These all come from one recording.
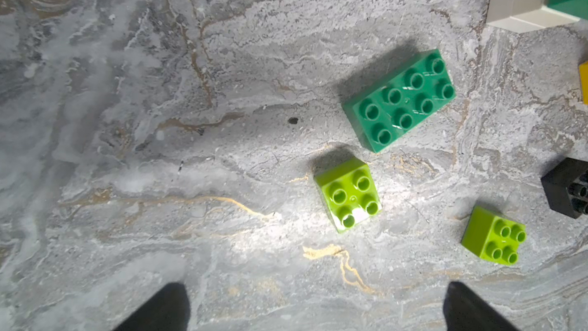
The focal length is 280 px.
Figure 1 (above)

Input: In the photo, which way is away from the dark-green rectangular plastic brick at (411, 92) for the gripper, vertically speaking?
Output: Down.
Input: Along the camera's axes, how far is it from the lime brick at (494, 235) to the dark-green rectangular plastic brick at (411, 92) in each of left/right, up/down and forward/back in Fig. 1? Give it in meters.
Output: Left by 0.070 m, up by 0.088 m, back by 0.034 m.
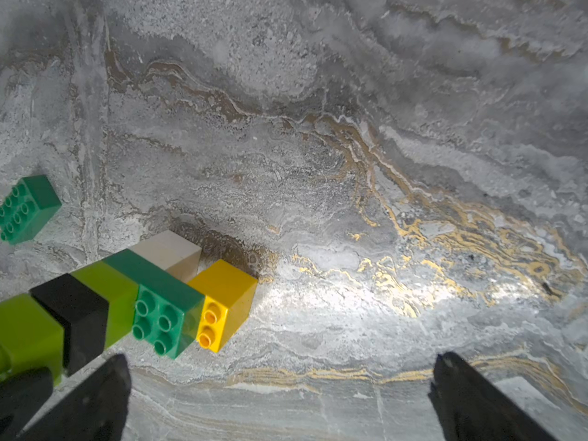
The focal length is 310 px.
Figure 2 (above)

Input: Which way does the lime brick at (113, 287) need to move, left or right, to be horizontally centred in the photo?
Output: Right.
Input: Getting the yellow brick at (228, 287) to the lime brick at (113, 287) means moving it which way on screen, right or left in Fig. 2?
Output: Left.
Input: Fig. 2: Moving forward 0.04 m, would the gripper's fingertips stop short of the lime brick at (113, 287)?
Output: Yes.
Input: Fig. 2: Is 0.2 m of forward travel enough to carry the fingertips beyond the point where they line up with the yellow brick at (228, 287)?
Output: Yes.
